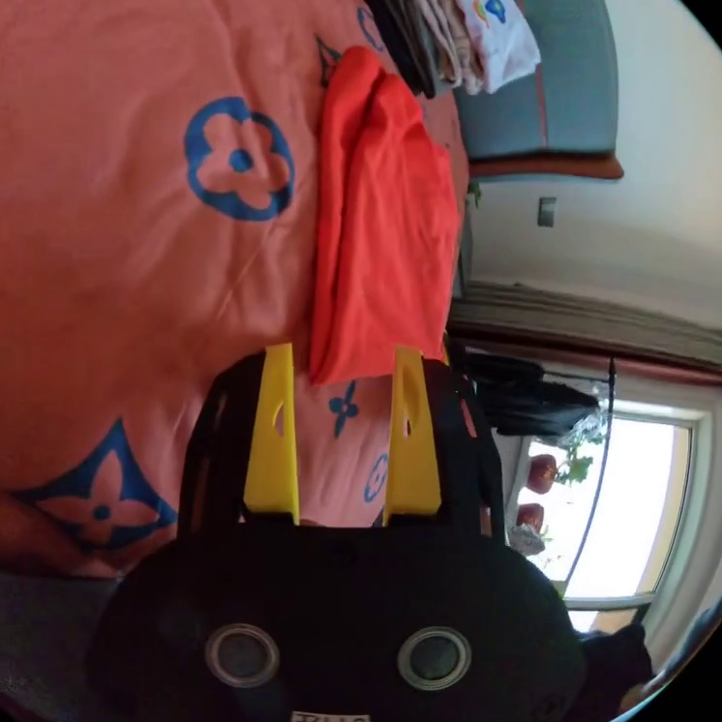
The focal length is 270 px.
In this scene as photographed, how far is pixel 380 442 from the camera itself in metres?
0.33

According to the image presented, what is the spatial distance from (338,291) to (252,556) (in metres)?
0.15

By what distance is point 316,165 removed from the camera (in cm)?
14.4

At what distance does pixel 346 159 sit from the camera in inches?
6.09

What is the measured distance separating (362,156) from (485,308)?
1.61 m

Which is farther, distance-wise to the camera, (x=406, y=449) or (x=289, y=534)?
(x=406, y=449)

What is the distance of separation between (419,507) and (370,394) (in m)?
0.21

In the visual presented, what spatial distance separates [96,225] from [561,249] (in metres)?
1.78

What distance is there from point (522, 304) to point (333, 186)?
1673 mm

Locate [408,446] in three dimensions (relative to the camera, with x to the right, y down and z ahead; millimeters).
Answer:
(15, 25, 79)

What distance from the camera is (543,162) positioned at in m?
0.68

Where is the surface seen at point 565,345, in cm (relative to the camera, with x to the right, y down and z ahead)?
(116.7, -7.3, 131.6)

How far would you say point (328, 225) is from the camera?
0.502ft

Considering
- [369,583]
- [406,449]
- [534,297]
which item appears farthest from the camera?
[534,297]

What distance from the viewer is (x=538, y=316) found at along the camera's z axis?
1419mm

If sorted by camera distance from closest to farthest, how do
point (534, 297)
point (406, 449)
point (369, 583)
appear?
point (369, 583) < point (406, 449) < point (534, 297)

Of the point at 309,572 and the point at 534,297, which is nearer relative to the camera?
the point at 309,572

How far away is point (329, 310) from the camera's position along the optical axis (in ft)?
0.54

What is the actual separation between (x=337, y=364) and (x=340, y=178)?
0.12 m

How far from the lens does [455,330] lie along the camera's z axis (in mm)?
1589

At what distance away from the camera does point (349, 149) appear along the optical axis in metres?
0.15

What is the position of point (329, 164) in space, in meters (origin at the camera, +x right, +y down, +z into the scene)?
(-0.017, -0.124, 0.144)

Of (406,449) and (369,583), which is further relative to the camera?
(406,449)
